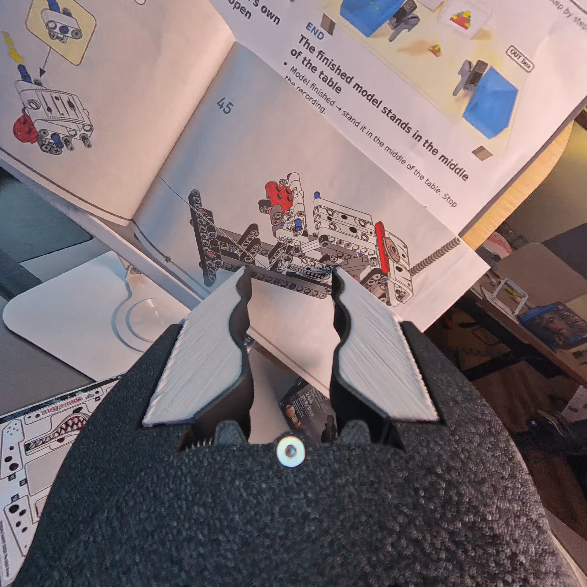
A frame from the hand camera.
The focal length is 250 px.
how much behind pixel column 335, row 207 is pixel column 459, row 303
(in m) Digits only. 1.314
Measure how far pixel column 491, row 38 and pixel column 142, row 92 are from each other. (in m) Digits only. 0.183
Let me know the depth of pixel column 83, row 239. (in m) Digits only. 0.321
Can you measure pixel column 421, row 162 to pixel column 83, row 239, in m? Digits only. 0.391
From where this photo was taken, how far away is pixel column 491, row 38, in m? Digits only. 0.124
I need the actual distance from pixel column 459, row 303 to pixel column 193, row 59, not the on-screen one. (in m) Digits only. 1.690
